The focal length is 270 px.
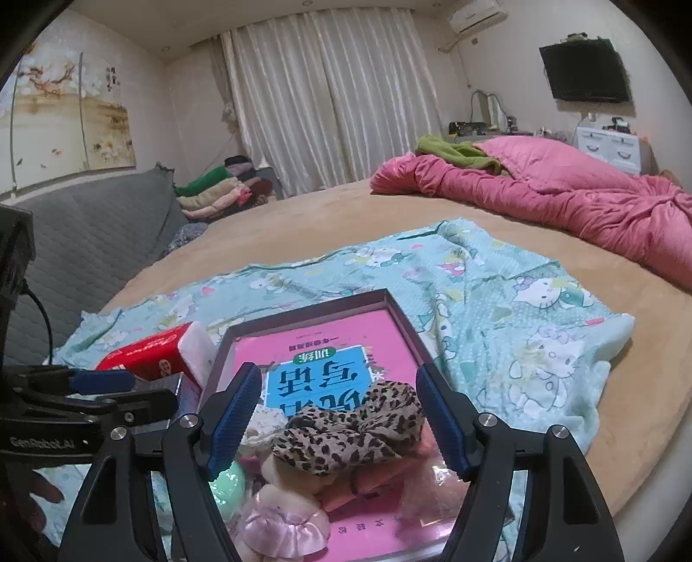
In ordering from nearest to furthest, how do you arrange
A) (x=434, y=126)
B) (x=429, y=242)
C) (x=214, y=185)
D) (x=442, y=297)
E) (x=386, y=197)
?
(x=442, y=297), (x=429, y=242), (x=386, y=197), (x=214, y=185), (x=434, y=126)

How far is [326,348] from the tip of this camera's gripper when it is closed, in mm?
181

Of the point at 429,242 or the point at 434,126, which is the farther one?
the point at 434,126

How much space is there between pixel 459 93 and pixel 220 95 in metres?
2.77

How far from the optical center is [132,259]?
3.247 ft

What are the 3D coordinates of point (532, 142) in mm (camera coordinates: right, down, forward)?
(706, -568, 675)

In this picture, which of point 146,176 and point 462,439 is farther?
point 146,176

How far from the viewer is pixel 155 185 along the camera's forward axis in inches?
52.32

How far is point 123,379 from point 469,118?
146.19 inches

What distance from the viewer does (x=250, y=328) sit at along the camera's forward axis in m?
0.34

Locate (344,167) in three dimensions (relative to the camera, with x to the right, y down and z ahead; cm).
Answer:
(3.6, -136.9, 261.1)

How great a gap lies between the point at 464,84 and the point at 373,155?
162.4cm

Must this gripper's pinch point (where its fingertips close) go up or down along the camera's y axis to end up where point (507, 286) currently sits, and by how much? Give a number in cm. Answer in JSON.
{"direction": "up", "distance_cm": 4.9}

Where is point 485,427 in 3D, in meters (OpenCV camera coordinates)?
(0.045, 0.041, 0.067)

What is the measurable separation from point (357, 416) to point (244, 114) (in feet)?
9.64

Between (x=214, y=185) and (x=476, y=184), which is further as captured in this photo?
(x=214, y=185)

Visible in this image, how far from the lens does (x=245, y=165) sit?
7.116ft

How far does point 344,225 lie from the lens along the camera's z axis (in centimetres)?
77.3

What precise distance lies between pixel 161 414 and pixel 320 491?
0.355 ft

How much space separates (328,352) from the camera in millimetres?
300

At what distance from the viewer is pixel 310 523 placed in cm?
12.0

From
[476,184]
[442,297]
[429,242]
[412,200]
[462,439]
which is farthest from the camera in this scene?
[412,200]

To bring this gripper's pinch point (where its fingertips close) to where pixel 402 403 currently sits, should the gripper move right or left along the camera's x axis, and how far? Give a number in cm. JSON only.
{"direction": "right", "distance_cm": 3.4}

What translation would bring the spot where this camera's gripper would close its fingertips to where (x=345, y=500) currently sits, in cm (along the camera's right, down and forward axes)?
(0.1, 9.1, 0.1)

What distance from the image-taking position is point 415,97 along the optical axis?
2327mm

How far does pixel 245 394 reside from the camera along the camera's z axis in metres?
0.09

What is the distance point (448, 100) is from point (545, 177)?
9.312 ft
